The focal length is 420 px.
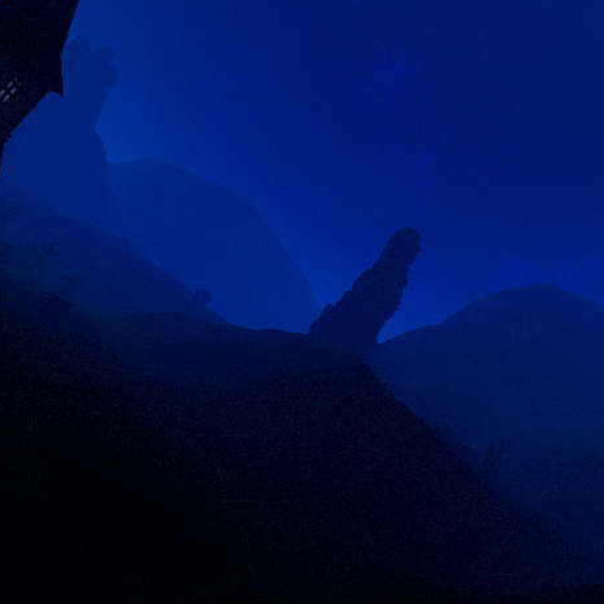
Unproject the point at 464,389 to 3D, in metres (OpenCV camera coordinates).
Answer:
(30.36, 16.18, 79.01)

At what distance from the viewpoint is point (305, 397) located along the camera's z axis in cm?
4032

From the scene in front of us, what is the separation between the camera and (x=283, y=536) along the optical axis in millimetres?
22496

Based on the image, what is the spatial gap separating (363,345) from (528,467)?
28.9m

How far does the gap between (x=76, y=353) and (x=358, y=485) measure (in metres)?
24.8

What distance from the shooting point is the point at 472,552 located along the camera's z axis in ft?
101

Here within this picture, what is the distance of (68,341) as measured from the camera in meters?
38.3

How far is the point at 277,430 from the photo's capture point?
36.3m

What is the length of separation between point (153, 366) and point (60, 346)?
1768 centimetres

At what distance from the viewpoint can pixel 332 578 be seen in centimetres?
1986

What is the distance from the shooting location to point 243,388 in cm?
4351

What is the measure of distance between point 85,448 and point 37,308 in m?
31.7

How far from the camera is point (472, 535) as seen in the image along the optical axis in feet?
105

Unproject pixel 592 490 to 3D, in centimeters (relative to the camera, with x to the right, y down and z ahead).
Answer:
(3357, 2160, 4946)

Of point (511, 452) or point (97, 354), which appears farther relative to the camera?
point (511, 452)

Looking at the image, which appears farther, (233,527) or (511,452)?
(511,452)

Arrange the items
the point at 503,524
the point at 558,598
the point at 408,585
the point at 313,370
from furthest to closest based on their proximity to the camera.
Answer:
the point at 313,370 > the point at 503,524 > the point at 558,598 > the point at 408,585

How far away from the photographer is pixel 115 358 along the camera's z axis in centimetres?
4310

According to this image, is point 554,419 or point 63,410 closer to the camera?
point 63,410

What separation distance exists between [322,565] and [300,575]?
8.46ft

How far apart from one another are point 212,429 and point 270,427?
15.7 ft

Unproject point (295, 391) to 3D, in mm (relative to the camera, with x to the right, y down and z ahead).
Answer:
(-591, 8563, 41633)

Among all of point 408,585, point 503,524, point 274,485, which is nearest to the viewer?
point 408,585
